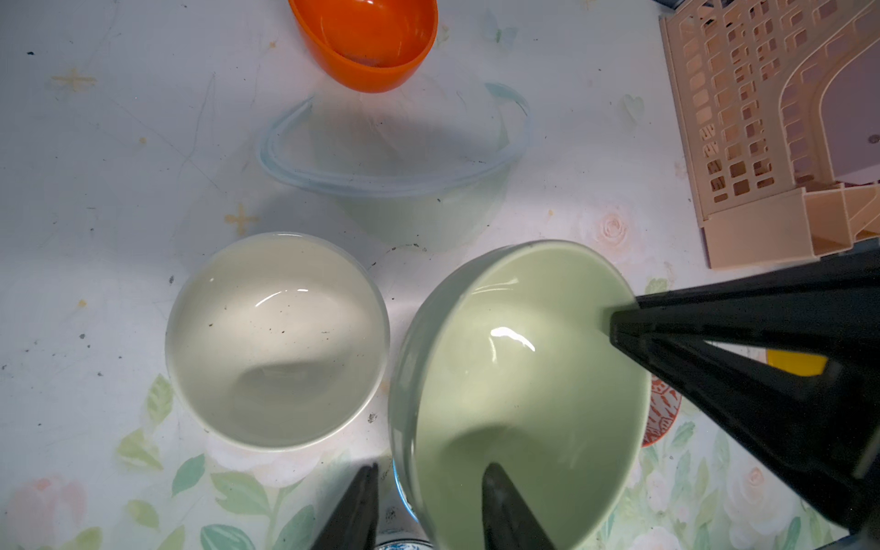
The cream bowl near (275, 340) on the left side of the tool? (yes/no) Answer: Yes.
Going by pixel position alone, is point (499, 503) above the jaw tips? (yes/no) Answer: No.
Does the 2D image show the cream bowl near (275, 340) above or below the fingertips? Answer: Above.
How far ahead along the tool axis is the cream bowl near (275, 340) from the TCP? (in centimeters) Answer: 12.1 cm.
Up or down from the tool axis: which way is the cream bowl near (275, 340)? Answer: Down.
